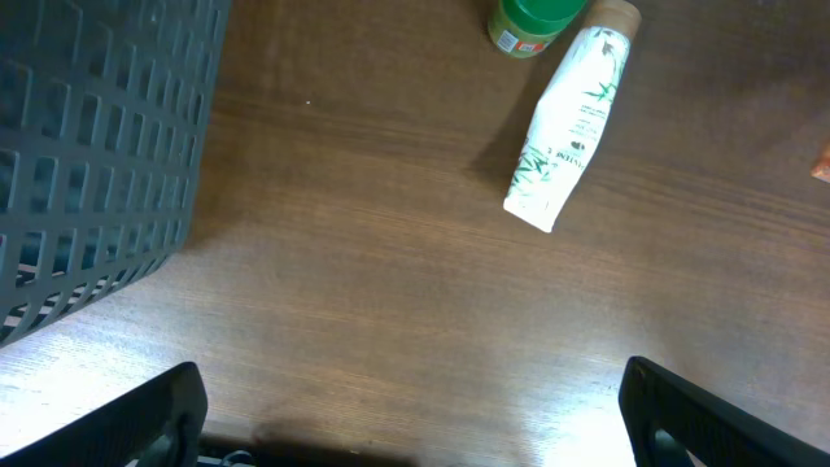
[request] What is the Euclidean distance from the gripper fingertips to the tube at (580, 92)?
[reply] 0.364 m.
